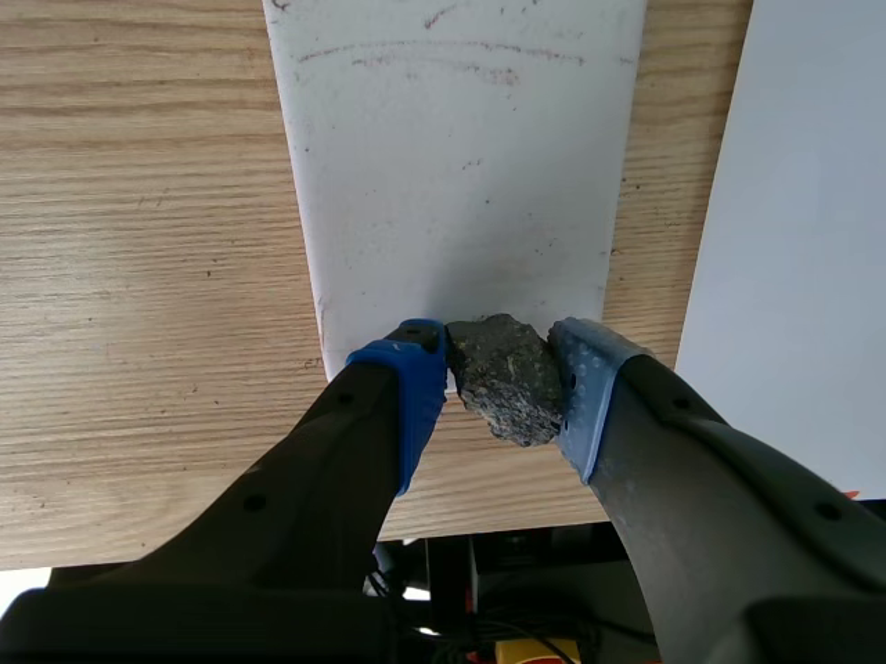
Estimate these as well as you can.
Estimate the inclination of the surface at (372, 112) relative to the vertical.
88 deg.
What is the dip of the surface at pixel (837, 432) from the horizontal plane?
1 deg.
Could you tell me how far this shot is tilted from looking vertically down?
32 deg.
